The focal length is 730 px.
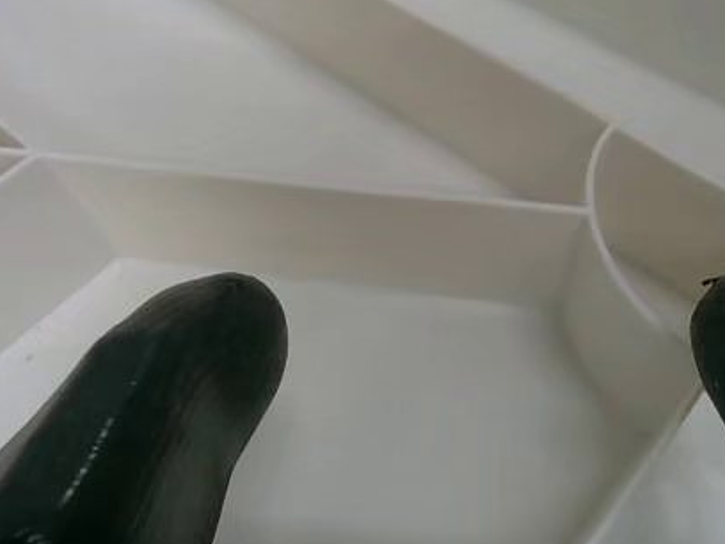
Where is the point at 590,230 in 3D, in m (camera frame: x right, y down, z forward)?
(0.042, -0.008, 0.128)

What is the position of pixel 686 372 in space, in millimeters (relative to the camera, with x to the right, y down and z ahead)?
(51, 16, 107)

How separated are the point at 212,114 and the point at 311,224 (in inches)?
1.89

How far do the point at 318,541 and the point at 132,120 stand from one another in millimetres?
106

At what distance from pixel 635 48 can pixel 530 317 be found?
81 millimetres

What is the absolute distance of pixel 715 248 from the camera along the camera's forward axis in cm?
12.3

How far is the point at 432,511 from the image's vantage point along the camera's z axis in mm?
110

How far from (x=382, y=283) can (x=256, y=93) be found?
6.6 centimetres

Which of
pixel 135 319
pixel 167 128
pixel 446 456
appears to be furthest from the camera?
pixel 167 128

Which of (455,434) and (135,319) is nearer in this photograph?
(135,319)

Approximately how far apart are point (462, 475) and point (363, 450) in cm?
1.7

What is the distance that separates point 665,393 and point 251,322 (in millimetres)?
67

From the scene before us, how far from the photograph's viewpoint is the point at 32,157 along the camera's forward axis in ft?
0.458

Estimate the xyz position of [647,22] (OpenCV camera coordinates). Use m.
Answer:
(0.069, -0.060, 0.164)

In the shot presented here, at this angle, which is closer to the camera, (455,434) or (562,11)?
(455,434)

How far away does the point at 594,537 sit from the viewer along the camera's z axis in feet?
0.326

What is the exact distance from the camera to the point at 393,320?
0.438 feet

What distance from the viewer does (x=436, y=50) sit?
16.3 centimetres

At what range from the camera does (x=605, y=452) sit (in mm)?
114

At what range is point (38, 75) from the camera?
6.86 inches

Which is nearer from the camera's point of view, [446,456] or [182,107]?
[446,456]

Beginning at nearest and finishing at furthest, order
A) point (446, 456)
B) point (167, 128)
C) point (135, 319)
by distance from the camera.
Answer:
point (135, 319) → point (446, 456) → point (167, 128)

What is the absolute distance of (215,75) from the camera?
0.180 meters
